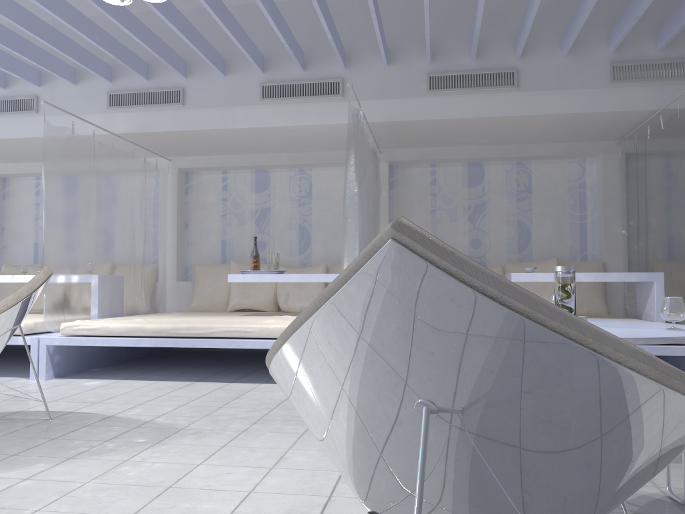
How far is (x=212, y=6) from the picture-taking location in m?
3.88

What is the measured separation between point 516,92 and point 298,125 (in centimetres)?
178

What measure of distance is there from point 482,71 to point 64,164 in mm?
3314

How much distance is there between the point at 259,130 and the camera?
16.9 feet

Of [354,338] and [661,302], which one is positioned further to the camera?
[661,302]

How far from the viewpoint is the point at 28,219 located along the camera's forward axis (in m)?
6.67

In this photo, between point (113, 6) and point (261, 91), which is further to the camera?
point (261, 91)

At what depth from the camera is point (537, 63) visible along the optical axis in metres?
4.69

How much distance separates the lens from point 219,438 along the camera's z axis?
101 inches

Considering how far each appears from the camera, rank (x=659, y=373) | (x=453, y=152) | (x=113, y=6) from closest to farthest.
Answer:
(x=659, y=373) < (x=113, y=6) < (x=453, y=152)

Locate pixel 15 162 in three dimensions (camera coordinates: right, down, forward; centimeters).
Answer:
(-358, -103, 649)

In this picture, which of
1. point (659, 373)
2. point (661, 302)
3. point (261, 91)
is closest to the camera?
point (659, 373)

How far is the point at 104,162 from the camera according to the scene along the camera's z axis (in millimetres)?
4958

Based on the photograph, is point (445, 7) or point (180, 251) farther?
point (180, 251)

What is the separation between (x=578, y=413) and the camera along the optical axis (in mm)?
874

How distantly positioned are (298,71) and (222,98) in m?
0.70

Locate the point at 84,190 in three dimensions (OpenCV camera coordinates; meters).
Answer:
(-2.05, -0.53, 4.73)

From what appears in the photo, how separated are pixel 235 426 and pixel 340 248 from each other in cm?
347

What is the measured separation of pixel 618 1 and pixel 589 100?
31.8 inches

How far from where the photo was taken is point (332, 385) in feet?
3.39

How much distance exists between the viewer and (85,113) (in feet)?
17.4

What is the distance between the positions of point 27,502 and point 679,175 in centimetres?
424

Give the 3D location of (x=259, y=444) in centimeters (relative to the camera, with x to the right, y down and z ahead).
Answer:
(-34, 78, 247)
